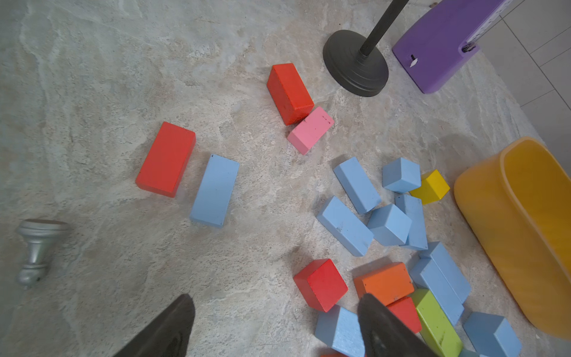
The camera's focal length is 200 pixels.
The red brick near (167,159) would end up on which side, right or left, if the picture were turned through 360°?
left

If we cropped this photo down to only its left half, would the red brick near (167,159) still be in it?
yes

